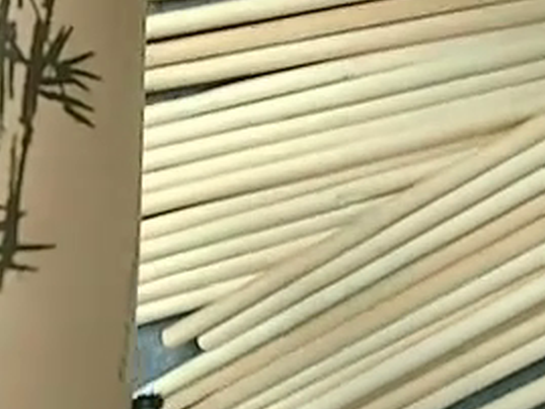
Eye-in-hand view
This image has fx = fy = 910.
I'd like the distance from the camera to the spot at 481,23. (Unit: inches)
Depth: 9.3 in.
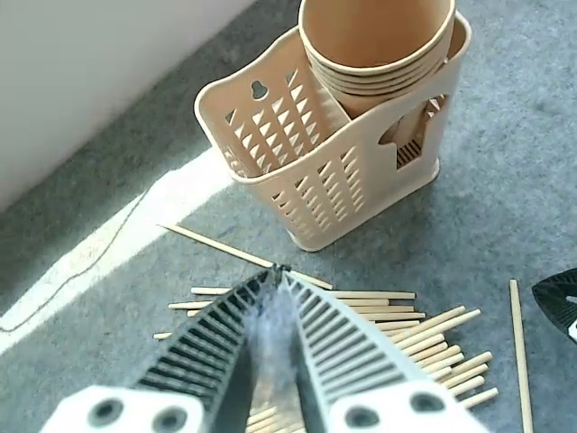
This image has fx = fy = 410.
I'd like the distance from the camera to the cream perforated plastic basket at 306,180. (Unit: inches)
Depth: 9.5 in.
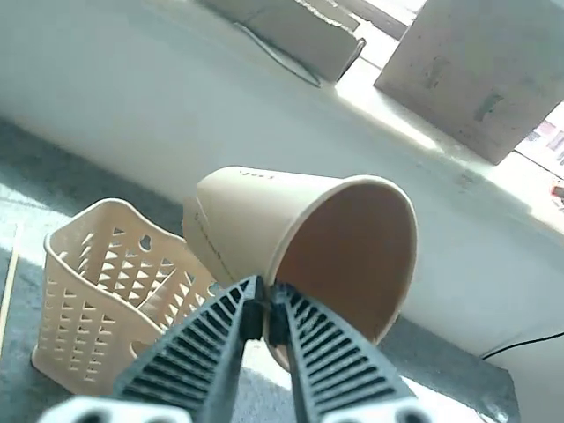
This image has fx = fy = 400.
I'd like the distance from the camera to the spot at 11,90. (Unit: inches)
Depth: 20.2 in.
